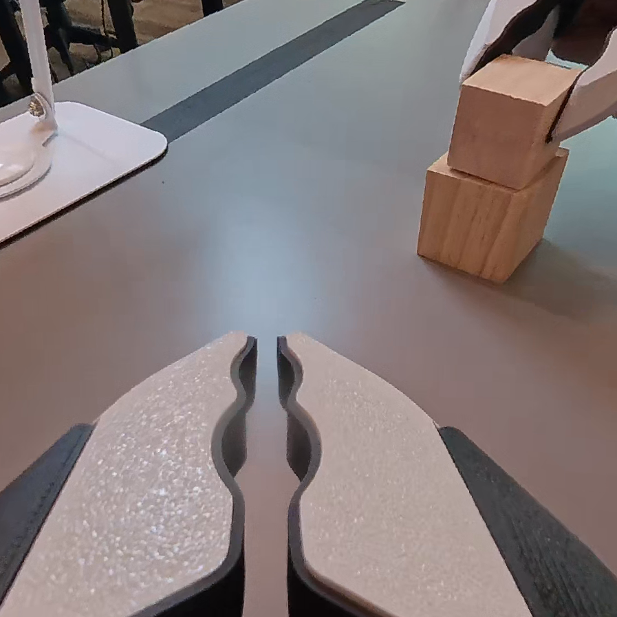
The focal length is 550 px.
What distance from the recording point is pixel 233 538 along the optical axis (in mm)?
71

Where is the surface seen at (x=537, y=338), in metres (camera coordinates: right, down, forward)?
(0.107, 0.016, 0.270)

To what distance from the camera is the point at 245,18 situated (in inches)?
25.94

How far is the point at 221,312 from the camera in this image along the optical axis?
29.3cm

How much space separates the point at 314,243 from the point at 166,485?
26.5 cm

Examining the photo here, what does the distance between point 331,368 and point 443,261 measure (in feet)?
0.71

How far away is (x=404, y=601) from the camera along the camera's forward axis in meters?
0.07

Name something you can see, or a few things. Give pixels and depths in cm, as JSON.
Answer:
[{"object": "larger cube", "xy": [484, 219], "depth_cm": 28.5}, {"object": "pale wooden cube", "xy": [505, 126], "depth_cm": 25.7}, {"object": "bare grey desk", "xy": [323, 273], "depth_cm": 31.4}]

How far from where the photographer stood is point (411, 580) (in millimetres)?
67

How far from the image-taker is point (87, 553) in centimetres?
6.7

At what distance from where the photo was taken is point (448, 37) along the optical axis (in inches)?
22.48

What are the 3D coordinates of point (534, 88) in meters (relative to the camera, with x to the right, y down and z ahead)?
(0.093, -0.089, 0.252)

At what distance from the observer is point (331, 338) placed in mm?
276
